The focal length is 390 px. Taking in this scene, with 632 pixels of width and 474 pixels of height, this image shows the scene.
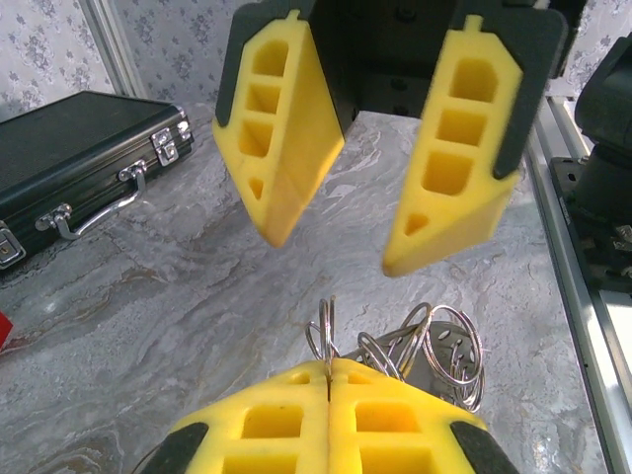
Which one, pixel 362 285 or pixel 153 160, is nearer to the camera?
pixel 362 285

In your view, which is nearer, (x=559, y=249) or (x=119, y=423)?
(x=119, y=423)

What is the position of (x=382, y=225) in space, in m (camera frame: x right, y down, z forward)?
(0.061, -0.012, 0.382)

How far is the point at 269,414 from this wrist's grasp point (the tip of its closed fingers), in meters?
0.024

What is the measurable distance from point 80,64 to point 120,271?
0.538 metres

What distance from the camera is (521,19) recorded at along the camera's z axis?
0.090 meters

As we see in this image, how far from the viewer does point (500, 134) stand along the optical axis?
9.1cm

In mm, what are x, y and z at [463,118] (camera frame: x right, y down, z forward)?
(35, -29, 95)

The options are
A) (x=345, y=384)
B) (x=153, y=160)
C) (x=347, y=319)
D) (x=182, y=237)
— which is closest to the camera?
(x=345, y=384)

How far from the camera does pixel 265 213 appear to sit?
4.35 inches

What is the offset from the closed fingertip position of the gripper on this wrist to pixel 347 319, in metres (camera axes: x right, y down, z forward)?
(0.019, 0.028, 0.205)

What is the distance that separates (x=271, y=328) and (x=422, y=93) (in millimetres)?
209

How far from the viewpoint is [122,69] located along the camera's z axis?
2.465 feet

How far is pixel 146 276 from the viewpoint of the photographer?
1.139 feet

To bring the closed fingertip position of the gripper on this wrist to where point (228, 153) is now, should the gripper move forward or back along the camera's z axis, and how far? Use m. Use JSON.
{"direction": "forward", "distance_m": 0.021}

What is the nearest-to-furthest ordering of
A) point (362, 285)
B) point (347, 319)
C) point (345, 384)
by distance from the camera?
point (345, 384) → point (347, 319) → point (362, 285)

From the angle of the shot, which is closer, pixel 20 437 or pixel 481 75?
pixel 481 75

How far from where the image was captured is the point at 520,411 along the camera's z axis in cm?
23.6

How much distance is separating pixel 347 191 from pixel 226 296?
0.184 m

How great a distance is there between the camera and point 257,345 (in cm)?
28.5

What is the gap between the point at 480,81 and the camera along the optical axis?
0.319 feet

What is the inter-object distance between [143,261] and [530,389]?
33.2cm

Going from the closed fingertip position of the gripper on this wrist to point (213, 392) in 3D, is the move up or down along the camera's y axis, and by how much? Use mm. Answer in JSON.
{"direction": "down", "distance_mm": 69}

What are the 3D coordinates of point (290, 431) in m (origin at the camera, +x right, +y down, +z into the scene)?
(-0.006, 0.036, 0.072)

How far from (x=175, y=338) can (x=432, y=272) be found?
21.4 centimetres

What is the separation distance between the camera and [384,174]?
453mm

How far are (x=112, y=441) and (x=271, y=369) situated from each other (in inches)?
4.15
